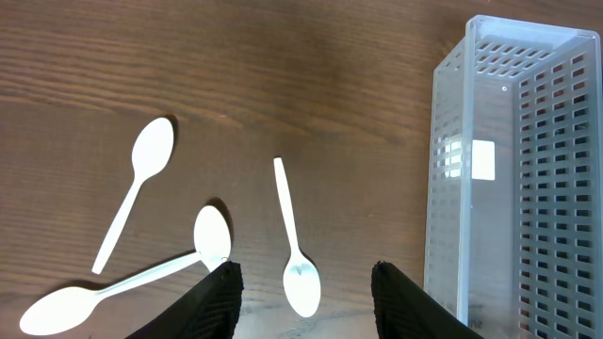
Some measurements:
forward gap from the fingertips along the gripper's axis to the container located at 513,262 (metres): 0.191
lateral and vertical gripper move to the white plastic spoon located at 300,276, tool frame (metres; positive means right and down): [-0.003, 0.168]
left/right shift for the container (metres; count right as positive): 0.237
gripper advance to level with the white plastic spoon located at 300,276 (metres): 0.167
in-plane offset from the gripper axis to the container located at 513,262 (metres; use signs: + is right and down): [0.237, 0.171]
